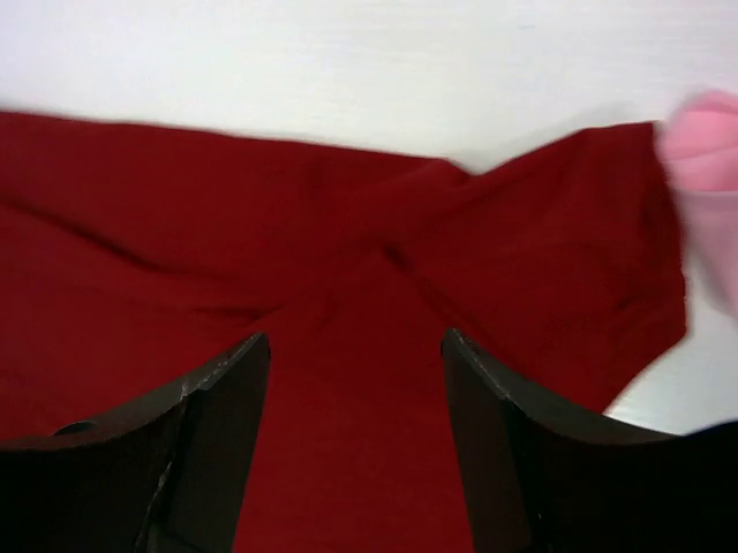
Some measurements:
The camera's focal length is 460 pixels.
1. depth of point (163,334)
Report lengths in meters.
0.304
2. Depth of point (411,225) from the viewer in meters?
0.243
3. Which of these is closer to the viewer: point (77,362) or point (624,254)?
point (624,254)
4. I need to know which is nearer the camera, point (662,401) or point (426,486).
point (662,401)
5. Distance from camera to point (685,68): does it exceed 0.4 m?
Nope
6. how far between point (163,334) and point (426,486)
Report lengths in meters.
0.195
